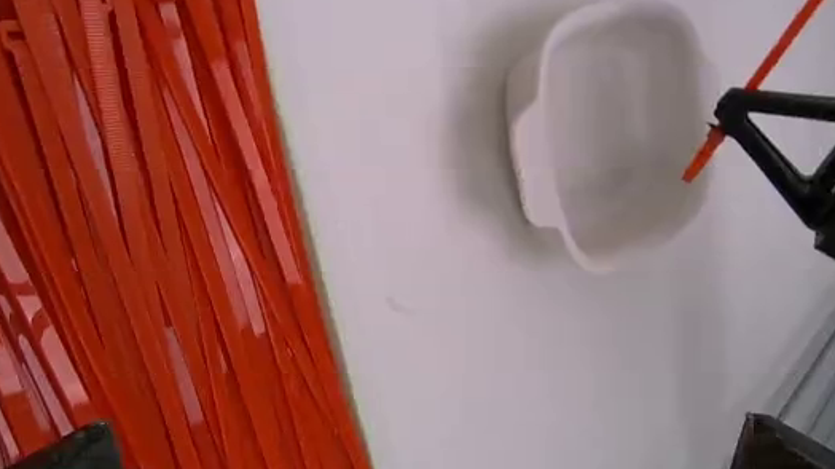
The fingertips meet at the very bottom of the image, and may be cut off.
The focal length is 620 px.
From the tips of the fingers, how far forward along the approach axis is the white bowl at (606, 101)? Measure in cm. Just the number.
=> 33.7
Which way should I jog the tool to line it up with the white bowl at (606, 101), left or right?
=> right
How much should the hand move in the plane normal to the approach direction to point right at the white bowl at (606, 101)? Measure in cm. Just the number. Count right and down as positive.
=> [11.9, 3.5]
